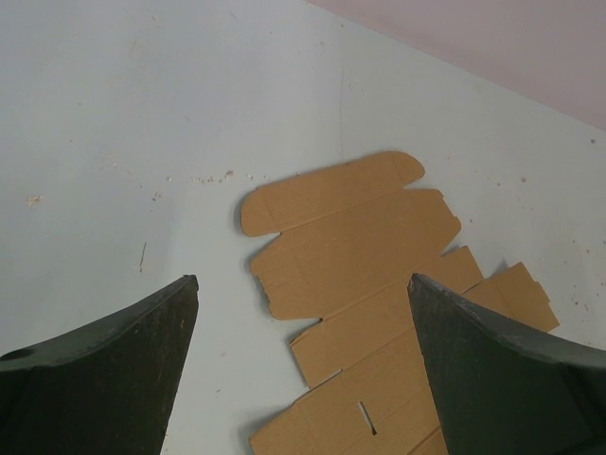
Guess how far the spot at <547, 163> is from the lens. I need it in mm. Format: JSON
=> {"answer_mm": 594}
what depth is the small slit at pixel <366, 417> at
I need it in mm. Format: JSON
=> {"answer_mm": 326}
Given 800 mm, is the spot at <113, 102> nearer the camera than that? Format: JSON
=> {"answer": true}
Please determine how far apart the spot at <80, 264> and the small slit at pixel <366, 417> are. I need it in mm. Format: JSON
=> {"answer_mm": 269}
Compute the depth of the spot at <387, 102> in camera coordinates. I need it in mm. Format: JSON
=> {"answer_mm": 494}
